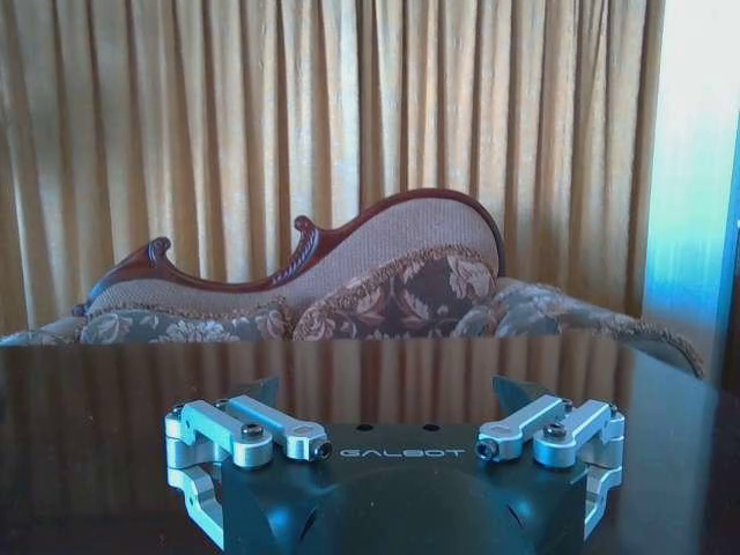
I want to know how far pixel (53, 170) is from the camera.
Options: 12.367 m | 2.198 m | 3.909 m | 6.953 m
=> 2.198 m
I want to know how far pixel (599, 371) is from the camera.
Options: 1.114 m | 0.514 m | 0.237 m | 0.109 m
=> 0.514 m
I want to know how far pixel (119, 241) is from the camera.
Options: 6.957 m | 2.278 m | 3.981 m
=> 2.278 m
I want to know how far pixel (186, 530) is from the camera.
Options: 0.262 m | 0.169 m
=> 0.262 m
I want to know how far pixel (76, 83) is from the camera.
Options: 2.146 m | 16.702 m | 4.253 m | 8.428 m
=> 2.146 m
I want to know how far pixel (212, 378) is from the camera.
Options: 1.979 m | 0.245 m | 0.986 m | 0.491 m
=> 0.491 m
